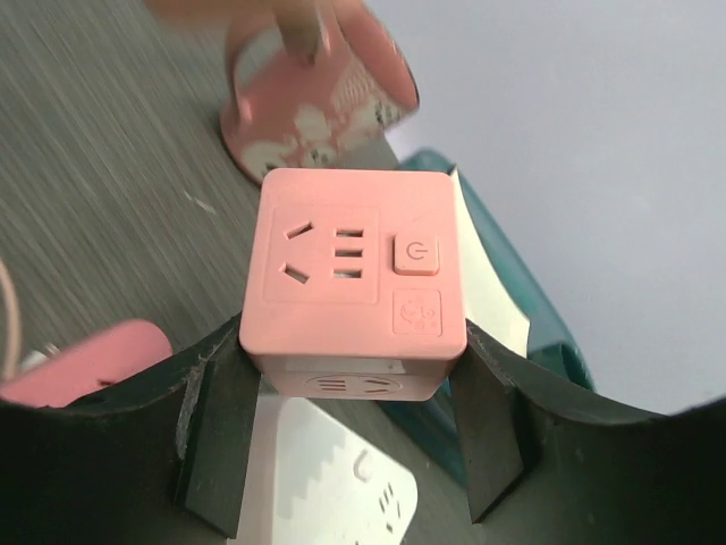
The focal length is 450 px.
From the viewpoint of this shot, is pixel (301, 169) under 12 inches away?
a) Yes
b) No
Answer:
a)
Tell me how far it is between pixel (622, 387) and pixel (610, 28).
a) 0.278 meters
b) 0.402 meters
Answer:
b)
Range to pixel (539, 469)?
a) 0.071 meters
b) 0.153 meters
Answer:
a)
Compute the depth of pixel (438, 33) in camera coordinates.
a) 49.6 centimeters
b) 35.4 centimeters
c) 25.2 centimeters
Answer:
a)
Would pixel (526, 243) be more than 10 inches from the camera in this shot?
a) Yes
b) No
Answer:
a)
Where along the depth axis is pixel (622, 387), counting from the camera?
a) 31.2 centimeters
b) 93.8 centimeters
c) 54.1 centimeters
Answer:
c)
